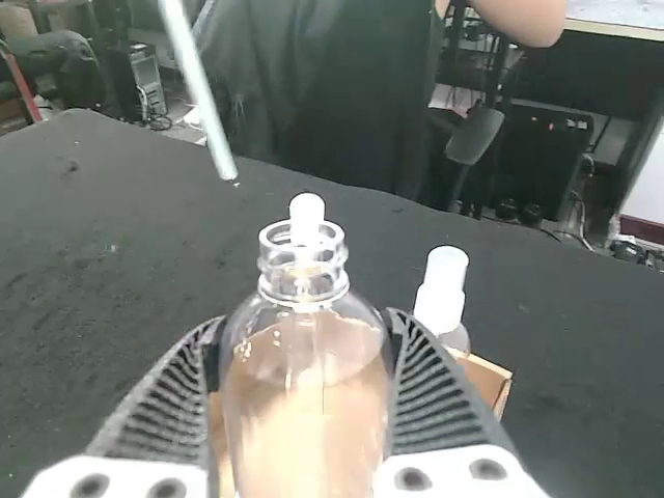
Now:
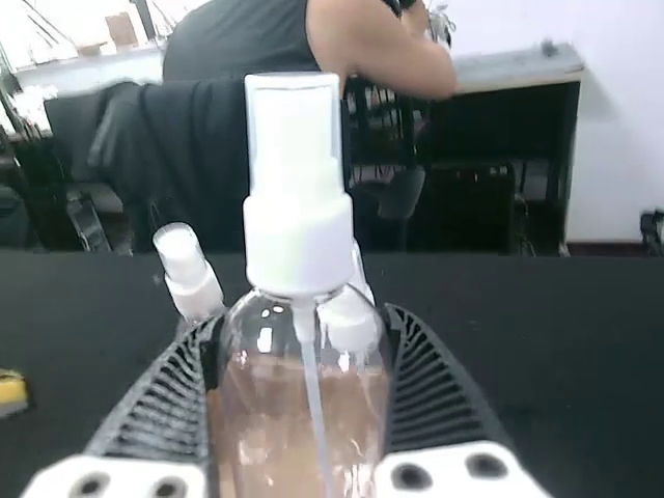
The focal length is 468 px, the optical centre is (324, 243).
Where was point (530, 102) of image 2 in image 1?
[636, 56]
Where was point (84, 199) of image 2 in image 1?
[149, 53]
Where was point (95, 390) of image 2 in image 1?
[186, 284]
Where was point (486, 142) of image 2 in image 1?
[574, 89]
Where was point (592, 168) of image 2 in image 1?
out of view
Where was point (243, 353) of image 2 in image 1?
moved
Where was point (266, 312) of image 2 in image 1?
moved
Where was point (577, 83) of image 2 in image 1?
out of view
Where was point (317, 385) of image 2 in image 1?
hidden
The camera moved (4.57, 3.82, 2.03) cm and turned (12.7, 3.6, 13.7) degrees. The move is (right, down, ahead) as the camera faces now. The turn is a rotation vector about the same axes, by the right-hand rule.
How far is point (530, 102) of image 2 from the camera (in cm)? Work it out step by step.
Match in image 1: (636, 56)
Lens distortion: small
With the camera's turn undone = (636, 56) rotated by (-12.7, -3.6, -13.7) degrees = (540, 115)
Shift in y = 115 - 102 = 13 px
Pixels from centre = 115 - 243 = -128 px
Depth = (focal length × move down - pixels from centre × move ahead) / shift = (468 × 3.82 - (-128) × 2.03) / 13 = (1787.76 - (-259.84)) / 13 = 2047.6 / 13 = 157.5 cm
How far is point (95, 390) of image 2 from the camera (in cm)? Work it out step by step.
Match in image 1: (186, 284)
Lens distortion: small
With the camera's turn undone = (186, 284) rotated by (-12.7, -3.6, -13.7) degrees = (173, 432)
Shift in x = 173 - 95 = 78 px
Pixels from centre = 173 - 324 = -151 px
Depth = (focal length × move right - pixels from centre × move ahead) / shift = (468 × 4.57 - (-151) × 2.03) / 78 = (2138.76 - (-306.53)) / 78 = 2445.29 / 78 = 31.3 cm
